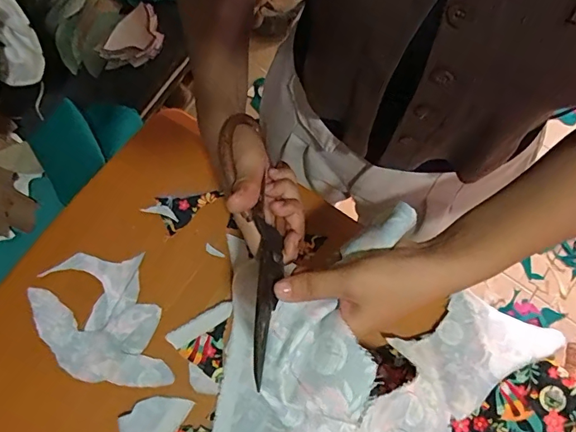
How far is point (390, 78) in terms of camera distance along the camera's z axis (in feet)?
0.952

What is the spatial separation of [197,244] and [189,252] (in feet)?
0.045

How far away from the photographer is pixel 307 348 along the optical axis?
0.986ft

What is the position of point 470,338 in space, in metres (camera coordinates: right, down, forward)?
(0.200, 0.134, 0.490)

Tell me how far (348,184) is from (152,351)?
0.301 m

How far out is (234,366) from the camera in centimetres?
50.1

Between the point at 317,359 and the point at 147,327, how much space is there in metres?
0.283

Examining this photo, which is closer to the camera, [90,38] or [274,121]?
[274,121]

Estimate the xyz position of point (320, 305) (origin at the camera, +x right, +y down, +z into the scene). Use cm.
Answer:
(2.2, 6.0, 30.2)

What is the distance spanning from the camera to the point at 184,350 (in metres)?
0.508

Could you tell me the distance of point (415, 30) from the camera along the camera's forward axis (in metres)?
0.246

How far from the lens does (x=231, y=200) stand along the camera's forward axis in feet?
0.901

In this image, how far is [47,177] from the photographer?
0.633 metres

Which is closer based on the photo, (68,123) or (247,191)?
(247,191)

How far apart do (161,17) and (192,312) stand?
459 mm

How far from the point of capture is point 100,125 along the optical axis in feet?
2.122

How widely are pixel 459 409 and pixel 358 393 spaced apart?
224 millimetres

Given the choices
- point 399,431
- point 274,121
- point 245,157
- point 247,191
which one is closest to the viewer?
point 247,191

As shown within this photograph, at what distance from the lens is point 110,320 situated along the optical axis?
51.0 centimetres

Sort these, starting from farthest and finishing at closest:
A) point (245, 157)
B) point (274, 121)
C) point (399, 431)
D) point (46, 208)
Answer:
point (46, 208) → point (274, 121) → point (399, 431) → point (245, 157)

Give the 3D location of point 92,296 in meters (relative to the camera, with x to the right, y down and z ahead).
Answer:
(-0.226, 0.093, 0.517)

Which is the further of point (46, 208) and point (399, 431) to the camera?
point (46, 208)

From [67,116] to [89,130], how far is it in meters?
0.030
